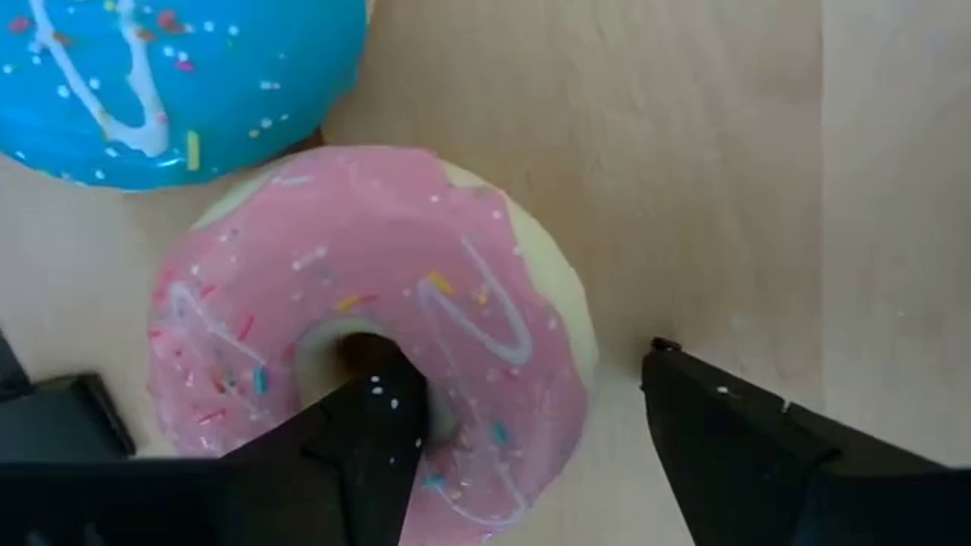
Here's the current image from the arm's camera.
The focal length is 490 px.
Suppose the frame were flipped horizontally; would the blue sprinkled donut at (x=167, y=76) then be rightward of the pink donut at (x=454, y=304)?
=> yes
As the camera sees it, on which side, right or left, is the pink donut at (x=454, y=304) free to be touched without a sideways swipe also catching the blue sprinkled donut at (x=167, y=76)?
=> right
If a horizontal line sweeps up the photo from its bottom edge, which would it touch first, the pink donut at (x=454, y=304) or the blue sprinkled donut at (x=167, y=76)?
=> the pink donut
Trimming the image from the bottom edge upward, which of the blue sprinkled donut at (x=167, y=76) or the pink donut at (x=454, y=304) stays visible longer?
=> the blue sprinkled donut
